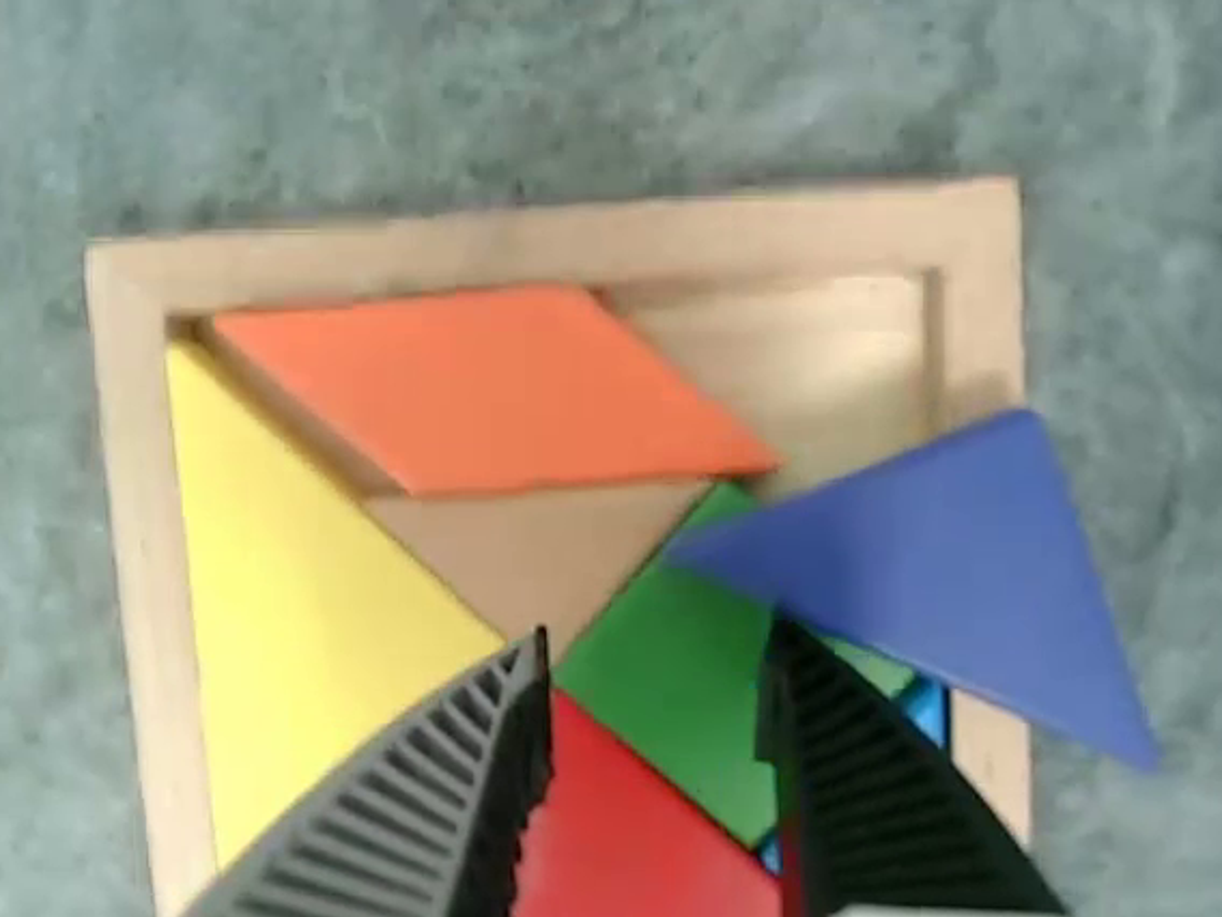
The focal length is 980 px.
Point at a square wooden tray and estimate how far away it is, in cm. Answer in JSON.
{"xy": [125, 431], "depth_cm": 12.9}
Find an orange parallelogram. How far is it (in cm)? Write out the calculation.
Pixel: (493, 388)
Edges: (487, 288), (502, 492)
Apparent span = √((502 − 487)² + (492 − 288)²) = 205 px
Actual span ≈ 2.6 cm
Depth = focal length × actual span / apparent span = 980 × 2.6 / 205 = 12.4 cm
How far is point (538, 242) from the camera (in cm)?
12.5
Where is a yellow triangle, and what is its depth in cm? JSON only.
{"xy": [300, 605], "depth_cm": 12.9}
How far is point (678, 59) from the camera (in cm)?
12.8
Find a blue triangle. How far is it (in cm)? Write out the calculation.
Pixel: (943, 569)
Edges: (907, 664), (1017, 409)
Apparent span = √((1017 − 907)² + (664 − 409)²) = 278 px
Actual span ≈ 3.4 cm
Depth = focal length × actual span / apparent span = 980 × 3.4 / 278 = 12.0 cm
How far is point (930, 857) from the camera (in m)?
0.087
